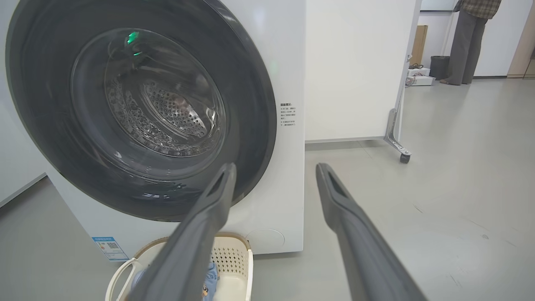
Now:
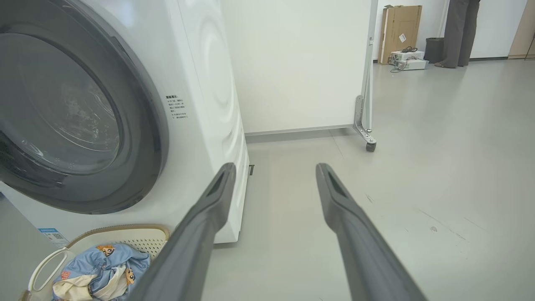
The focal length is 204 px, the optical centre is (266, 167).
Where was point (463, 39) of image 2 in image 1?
[468, 58]
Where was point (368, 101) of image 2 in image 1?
[400, 114]
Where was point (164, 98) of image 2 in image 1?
[279, 105]
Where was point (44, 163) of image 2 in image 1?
[123, 167]
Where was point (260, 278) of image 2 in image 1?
[334, 287]
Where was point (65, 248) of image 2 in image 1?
[134, 259]
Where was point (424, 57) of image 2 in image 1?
[430, 74]
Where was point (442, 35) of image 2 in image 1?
[447, 53]
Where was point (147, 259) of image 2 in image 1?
[213, 269]
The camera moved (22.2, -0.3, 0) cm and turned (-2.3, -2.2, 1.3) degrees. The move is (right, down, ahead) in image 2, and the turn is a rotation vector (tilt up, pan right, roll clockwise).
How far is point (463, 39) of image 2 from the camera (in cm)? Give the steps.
In image 1: (468, 58)
Lens distortion: too large to triangulate
Estimated depth ≈ 184.7 cm
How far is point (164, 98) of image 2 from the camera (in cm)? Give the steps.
In image 1: (279, 105)
Lens distortion: small
Corrected for the turn = (279, 105) rotated by (2.3, 2.2, -1.3) degrees = (286, 95)
Shift in x = 286 - 164 = 122 px
Pixels from centre = 286 - 266 = 20 px
Depth = (focal length * move right - pixels from centre * move ahead) / shift = (204 * 22.2 - 20 * 0) / 122 = (4528.8 - 0) / 122 = 4528.8 / 122 = 37.1 cm
